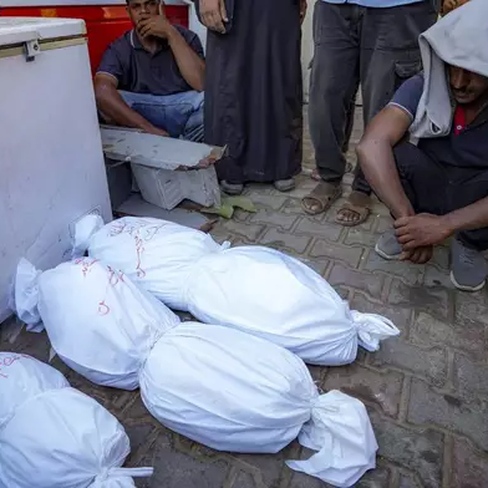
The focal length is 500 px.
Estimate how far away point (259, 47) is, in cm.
186.4
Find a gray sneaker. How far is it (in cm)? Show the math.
Position in the image: (467, 268)
Edges: (456, 238), (476, 290)
Apparent size = sqrt((476 - 456)^2 + (290 - 238)^2) = 56 px
Real size ≈ 16.7 cm
Depth = focal length * real size / apparent size = 500 * 16.7 / 56 = 149.1 cm
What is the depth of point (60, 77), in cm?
131.6
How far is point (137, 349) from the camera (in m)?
1.09
